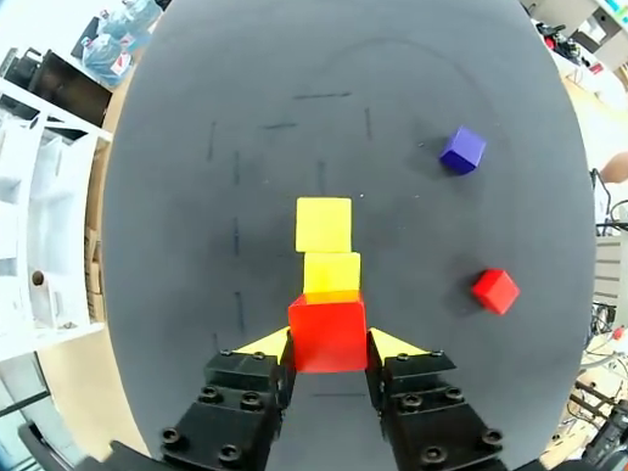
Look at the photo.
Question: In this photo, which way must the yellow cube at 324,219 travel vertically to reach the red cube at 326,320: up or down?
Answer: down

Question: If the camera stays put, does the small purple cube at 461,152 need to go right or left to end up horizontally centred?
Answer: left

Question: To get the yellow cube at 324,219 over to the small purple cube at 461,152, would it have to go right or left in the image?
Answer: right

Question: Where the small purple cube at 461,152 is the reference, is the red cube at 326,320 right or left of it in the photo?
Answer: left

